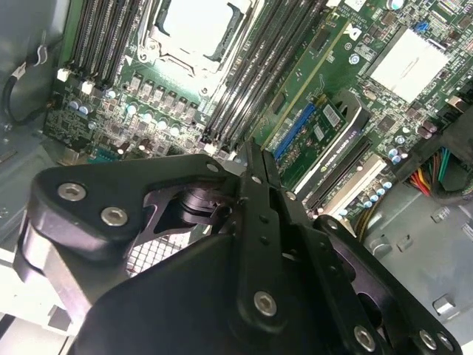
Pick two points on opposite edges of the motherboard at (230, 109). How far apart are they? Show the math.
True size ≈ 34.8 cm
Edges: (54, 109), (445, 109)
Size in the image = 445 − 54 = 391 px
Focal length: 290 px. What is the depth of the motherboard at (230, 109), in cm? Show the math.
Distance from the camera = focal length × true size ÷ size in the image = 290 × 34.8 ÷ 391 = 25.8 cm
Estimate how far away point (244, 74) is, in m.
0.241
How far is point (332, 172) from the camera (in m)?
0.288
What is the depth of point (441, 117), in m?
0.253
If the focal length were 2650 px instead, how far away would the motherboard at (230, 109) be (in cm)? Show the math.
Distance from the camera = focal length × true size ÷ size in the image = 2650 × 34.8 ÷ 391 = 235.9 cm
